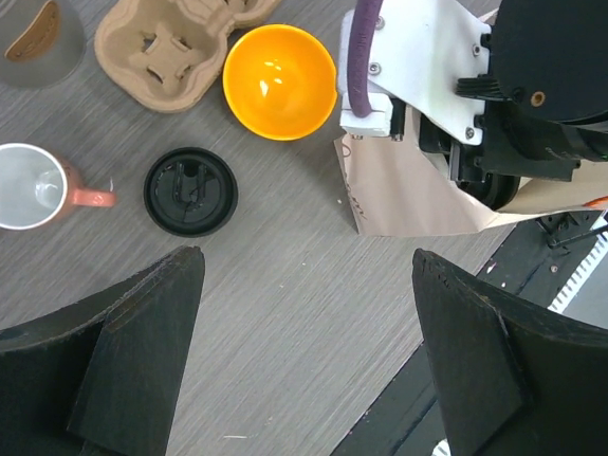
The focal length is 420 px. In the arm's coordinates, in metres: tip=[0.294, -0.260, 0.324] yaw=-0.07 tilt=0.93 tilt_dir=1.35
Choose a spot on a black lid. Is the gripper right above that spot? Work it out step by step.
Black lid: pixel (191, 185)
Where the gripper would land: (251, 232)
Gap right in the picture ~ -0.060 m
Gap up in the picture ~ 0.046 m
Picture right, in the arm's axes = (cos(yaw), sin(yaw)) = (cos(-0.07), sin(-0.07)) = (0.998, -0.070)
Picture up, in the arm's axes = (-sin(yaw), cos(yaw)) = (0.070, 0.998)
Move = gap right * picture right + gap up * picture up = -0.060 * (0.998, -0.070) + 0.046 * (0.070, 0.998) = (-0.057, 0.050) m
New position = tip + move = (0.294, -0.260) + (-0.057, 0.050) = (0.237, -0.210) m
Length of the move = sqrt((-0.057)**2 + 0.050**2) = 0.076 m
Lined up (within 0.02 m)? 0.076 >= 0.02, so no
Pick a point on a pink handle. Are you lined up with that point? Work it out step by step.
Pink handle: pixel (84, 197)
Where the gripper would land: (251, 232)
Gap right in the picture ~ -0.147 m
Gap up in the picture ~ 0.032 m
Picture right, in the arm's axes = (cos(yaw), sin(yaw)) = (cos(-0.07), sin(-0.07)) = (0.998, -0.070)
Picture up, in the arm's axes = (-sin(yaw), cos(yaw)) = (0.070, 0.998)
Move = gap right * picture right + gap up * picture up = -0.147 * (0.998, -0.070) + 0.032 * (0.070, 0.998) = (-0.144, 0.042) m
New position = tip + move = (0.294, -0.260) + (-0.144, 0.042) = (0.150, -0.218) m
Length of the move = sqrt((-0.144)**2 + 0.042**2) = 0.150 m
Lined up (within 0.02 m)? 0.150 >= 0.02, so no
